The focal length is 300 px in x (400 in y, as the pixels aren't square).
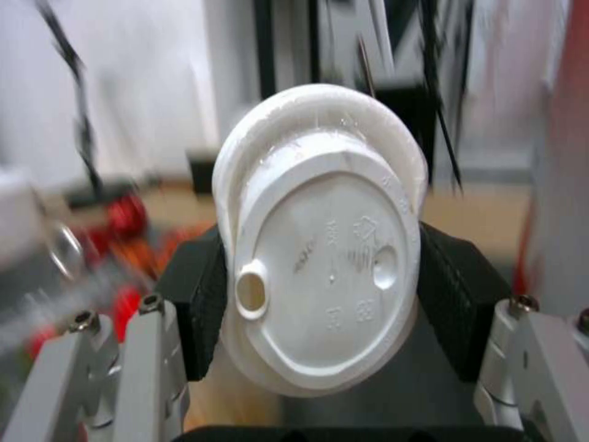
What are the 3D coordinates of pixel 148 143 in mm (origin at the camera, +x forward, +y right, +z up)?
(848, -423, 169)

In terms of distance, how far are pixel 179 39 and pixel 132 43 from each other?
6.13 inches

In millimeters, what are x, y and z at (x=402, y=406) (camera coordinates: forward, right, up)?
(228, 82, -107)

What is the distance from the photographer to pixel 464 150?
2.41 metres

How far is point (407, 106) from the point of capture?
7.988ft

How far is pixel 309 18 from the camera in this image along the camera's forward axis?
1.22 meters

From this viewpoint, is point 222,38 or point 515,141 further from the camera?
point 515,141

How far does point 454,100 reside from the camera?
7.194ft

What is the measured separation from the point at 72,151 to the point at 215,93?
1.833ft

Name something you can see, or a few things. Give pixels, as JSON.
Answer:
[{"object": "lid", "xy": [326, 269]}]

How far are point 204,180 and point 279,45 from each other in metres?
0.47

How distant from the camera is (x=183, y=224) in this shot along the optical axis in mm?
575

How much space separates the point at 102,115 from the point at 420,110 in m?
1.79

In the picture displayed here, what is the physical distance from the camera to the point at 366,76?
2.43m

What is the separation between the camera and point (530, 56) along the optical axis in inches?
76.83

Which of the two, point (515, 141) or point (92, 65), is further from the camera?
point (515, 141)

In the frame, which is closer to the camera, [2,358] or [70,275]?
[2,358]

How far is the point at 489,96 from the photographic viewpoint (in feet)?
6.87
